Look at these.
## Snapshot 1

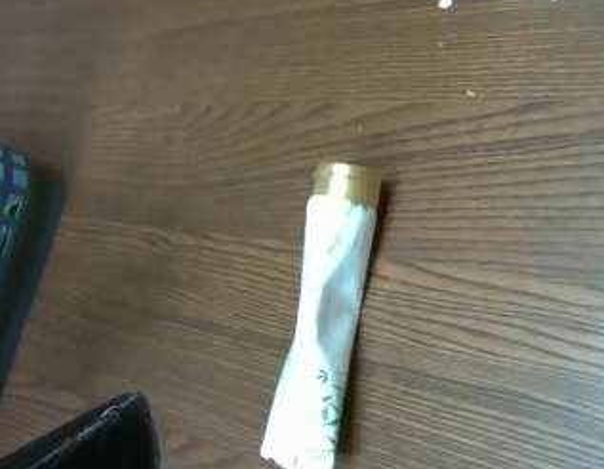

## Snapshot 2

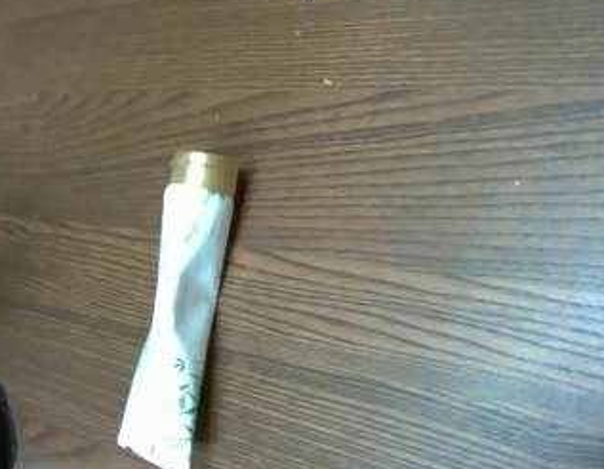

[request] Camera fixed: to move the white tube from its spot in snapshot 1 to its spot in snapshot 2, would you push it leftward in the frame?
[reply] yes
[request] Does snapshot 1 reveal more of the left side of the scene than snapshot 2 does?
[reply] yes
